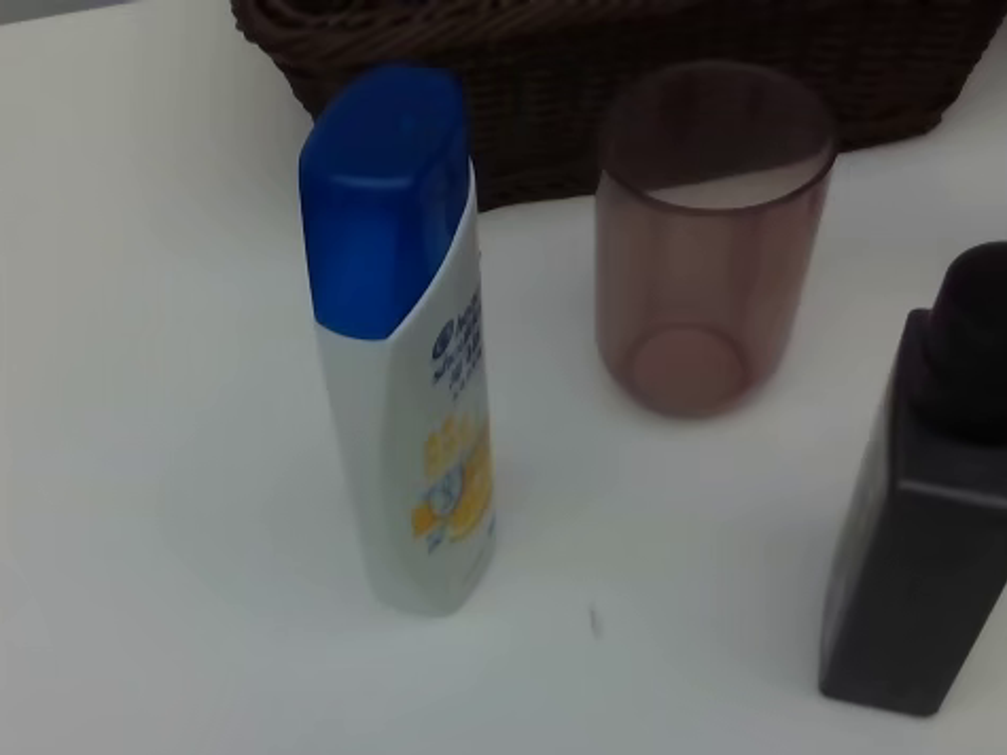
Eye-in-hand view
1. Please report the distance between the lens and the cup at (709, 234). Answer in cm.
The camera is 37.6 centimetres from the cup at (709, 234).
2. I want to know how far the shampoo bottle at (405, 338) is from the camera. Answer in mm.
It's roughly 319 millimetres from the lens.
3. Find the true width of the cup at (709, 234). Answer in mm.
It measures about 68 millimetres.
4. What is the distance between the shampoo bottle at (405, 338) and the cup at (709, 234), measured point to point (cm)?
11.2 centimetres
